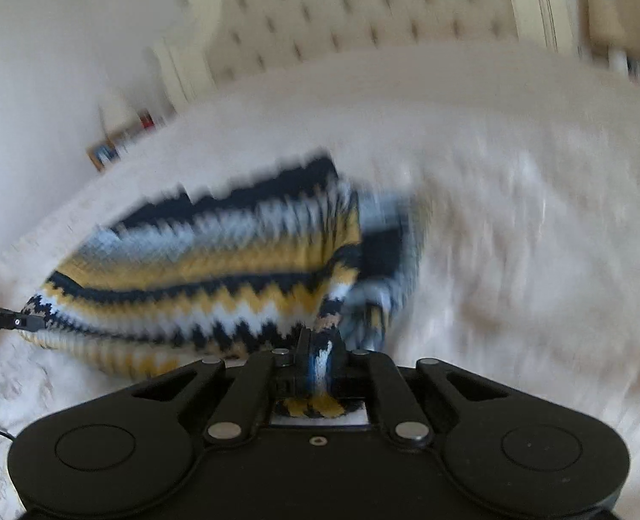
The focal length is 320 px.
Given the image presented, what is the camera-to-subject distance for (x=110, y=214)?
0.489 m

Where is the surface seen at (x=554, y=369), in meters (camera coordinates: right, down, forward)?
(0.106, 0.049, 0.110)

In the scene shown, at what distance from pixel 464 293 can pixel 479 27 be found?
4.101 feet

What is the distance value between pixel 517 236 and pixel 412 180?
0.125 metres

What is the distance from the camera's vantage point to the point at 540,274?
0.523 ft

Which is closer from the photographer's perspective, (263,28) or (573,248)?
(573,248)

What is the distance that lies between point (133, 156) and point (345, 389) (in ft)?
3.270

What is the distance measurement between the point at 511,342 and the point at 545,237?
0.099 metres

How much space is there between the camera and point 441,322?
0.159 m

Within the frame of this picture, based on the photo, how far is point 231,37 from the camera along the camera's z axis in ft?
3.034

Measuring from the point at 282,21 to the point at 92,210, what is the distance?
2.869 feet

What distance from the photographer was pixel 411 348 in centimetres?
15.4

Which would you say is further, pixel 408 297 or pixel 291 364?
pixel 408 297

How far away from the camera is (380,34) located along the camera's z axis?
90.6cm

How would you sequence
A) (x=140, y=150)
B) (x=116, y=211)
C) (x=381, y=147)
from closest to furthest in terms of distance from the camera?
(x=381, y=147) < (x=116, y=211) < (x=140, y=150)

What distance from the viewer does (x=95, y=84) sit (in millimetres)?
1118

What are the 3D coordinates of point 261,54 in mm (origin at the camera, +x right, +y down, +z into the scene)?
(-209, -734, 956)

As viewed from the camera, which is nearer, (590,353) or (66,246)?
(590,353)

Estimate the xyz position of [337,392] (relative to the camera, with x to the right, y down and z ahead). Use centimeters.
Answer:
(0.6, 4.2, 9.6)

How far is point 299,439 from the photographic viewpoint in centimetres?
5.5

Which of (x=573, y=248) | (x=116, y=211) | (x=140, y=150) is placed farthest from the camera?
(x=140, y=150)

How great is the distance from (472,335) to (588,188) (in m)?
0.203

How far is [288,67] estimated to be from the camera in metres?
0.979
